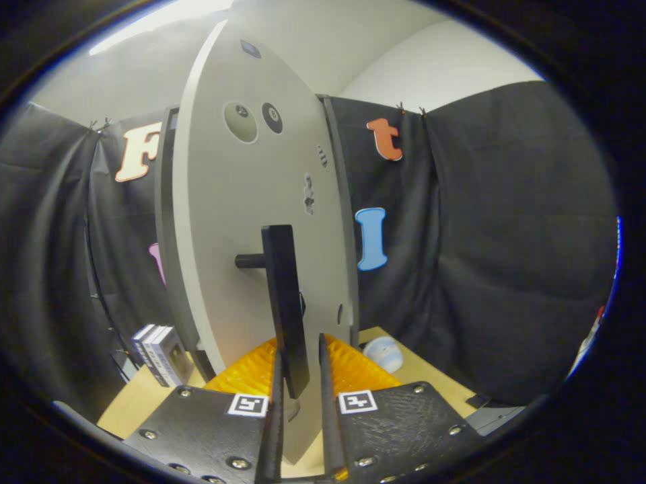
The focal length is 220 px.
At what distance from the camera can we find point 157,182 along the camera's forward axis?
0.150m

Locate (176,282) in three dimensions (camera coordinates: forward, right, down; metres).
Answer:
(0.161, -0.129, 0.040)

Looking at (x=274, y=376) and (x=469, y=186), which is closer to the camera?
(x=274, y=376)

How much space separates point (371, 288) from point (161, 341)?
15.97 inches

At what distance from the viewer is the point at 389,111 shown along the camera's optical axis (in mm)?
423

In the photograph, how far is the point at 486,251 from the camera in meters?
0.376

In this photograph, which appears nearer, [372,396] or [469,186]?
[372,396]

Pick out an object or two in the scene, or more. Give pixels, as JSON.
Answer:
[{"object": "grey cabinet door", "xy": [244, 222]}, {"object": "black vertical bar handle", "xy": [283, 296]}, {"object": "wooden table", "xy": [136, 403]}]

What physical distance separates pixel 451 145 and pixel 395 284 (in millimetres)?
401

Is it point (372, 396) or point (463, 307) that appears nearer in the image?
point (372, 396)

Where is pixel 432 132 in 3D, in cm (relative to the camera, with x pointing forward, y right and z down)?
(44.9, 28.6, -32.2)

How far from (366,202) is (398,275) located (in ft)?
0.638

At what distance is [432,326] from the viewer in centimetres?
50.8

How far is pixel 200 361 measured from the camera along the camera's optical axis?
0.160 meters

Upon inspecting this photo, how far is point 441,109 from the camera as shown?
0.395 meters

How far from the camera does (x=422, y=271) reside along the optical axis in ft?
1.591

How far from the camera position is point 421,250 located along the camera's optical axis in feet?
1.560

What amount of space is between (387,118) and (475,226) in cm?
33.8
